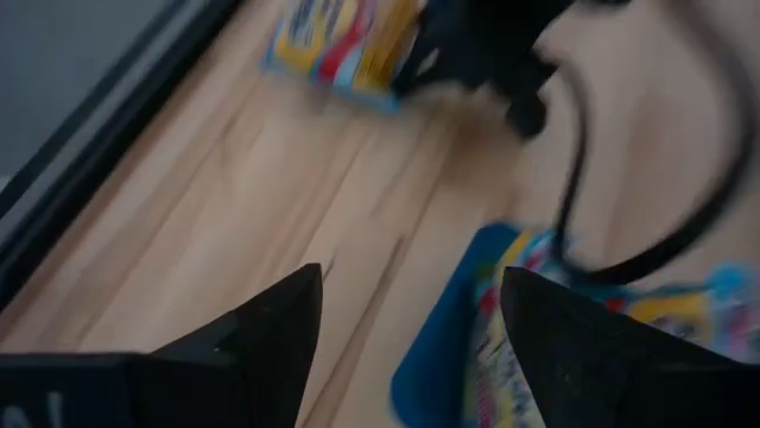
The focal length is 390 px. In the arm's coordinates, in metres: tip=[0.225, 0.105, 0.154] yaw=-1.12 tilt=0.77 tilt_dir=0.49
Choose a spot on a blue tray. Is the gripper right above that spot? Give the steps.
Blue tray: at (434, 339)
Going straight down, the gripper lands at: (409, 345)
Error right in the image ≈ 0.017 m
Error up in the image ≈ 0.004 m
Image right, in the arm's axes = (cos(yaw), sin(yaw)) = (cos(-1.12), sin(-1.12)) = (0.436, -0.900)
Image up, in the arm's axes = (-sin(yaw), cos(yaw)) = (0.900, 0.436)
Move = error right * image right + error up * image up = 0.017 * (0.436, -0.900) + 0.004 * (0.900, 0.436) = (0.011, -0.014) m
Goal = tip + move = (0.225, 0.105) + (0.011, -0.014) = (0.236, 0.091) m
Length of the move = sqrt(0.011^2 + (-0.014)^2) = 0.018 m
Lined up (within 0.02 m)? 0.018 < 0.02, so yes
